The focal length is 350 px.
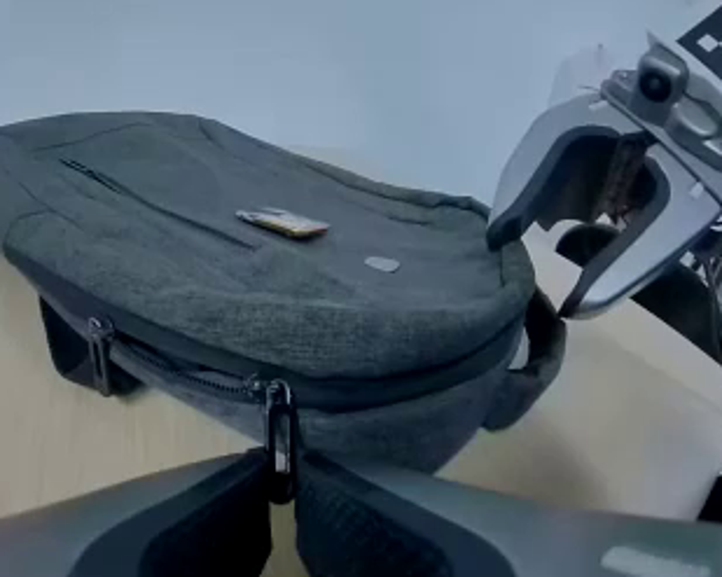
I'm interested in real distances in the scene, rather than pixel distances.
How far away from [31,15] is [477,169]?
1.421 meters

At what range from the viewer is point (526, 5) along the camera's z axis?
3.331 feet

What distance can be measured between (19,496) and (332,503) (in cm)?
11.2

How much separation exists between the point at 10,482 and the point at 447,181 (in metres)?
1.323

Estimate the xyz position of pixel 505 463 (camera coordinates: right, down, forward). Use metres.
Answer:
(0.075, 0.086, 0.167)

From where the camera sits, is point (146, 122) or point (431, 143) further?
point (431, 143)

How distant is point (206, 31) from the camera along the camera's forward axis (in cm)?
66.5

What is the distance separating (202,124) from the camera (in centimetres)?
37.4

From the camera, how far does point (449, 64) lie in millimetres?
1009

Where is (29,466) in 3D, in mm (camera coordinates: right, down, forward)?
(-120, 70, 86)

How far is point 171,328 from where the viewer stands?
110 mm

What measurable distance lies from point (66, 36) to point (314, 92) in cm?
63.5

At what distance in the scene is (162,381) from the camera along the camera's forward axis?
0.109m

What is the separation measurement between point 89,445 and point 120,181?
18.0 centimetres

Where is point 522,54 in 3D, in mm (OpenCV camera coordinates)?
(601, -803, 1108)

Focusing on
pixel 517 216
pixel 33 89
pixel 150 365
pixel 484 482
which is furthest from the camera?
pixel 33 89

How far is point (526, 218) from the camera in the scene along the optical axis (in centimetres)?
18.3

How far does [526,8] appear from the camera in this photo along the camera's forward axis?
1021 millimetres

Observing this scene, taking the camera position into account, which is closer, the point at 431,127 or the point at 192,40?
the point at 192,40

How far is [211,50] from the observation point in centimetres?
69.5

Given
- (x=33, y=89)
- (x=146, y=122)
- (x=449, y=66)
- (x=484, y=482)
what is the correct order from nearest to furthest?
(x=484, y=482) → (x=146, y=122) → (x=33, y=89) → (x=449, y=66)

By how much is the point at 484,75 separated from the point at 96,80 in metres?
1.154

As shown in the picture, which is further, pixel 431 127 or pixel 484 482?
pixel 431 127
